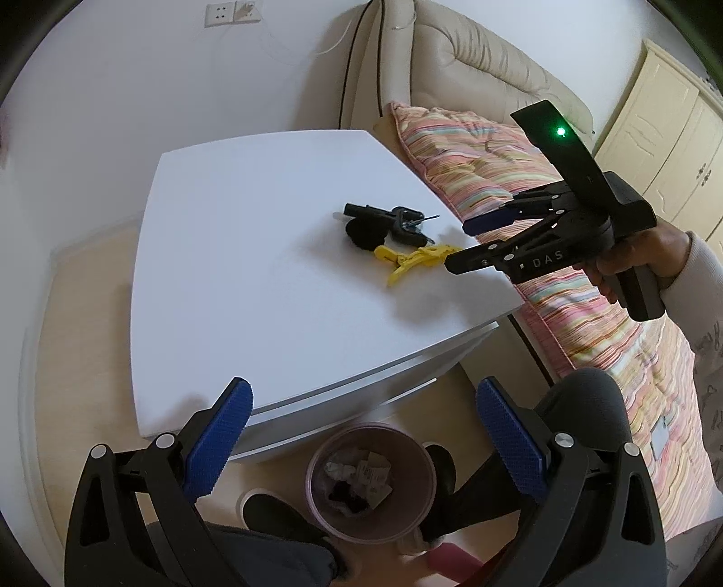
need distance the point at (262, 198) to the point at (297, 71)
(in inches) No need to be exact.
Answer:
30
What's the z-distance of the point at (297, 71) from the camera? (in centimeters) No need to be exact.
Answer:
64
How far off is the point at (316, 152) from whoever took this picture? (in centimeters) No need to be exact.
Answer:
34
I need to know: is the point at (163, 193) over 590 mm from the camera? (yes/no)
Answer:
no
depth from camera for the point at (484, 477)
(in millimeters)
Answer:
332
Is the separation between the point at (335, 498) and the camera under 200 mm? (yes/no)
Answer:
no
